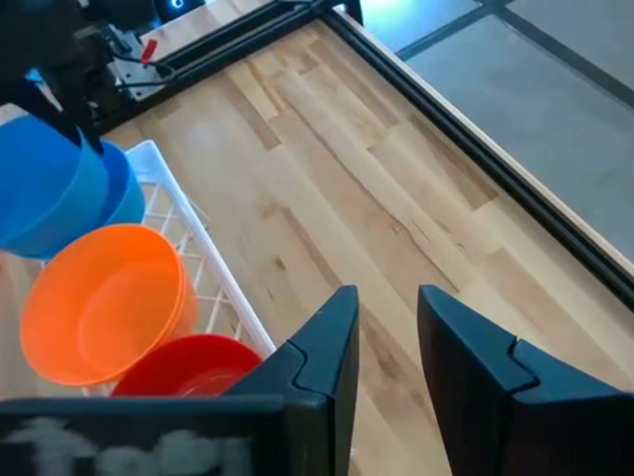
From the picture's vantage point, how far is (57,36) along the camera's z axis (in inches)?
11.69

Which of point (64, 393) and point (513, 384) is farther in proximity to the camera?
point (64, 393)

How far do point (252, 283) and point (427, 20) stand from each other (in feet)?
6.132

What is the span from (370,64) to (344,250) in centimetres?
32.0

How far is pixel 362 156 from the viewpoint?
1.894 ft

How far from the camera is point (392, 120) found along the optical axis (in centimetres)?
59.6

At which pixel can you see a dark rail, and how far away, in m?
[547,218], 0.466 m

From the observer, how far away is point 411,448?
40.1 cm

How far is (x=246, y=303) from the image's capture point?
1.131 ft

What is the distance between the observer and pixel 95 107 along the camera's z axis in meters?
0.673

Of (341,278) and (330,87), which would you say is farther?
(330,87)

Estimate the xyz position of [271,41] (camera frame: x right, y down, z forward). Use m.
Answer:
(-0.075, -0.329, 0.729)

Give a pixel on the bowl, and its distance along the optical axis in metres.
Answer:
(15, 198), 0.392 metres

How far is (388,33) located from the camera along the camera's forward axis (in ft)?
6.358

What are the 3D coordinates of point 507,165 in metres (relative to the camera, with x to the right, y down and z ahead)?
(0.234, -0.088, 0.508)

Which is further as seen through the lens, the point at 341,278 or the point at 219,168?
the point at 219,168

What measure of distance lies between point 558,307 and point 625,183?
4.031 feet

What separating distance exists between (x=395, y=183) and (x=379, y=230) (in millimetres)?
72

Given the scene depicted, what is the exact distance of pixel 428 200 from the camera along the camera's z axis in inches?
20.65
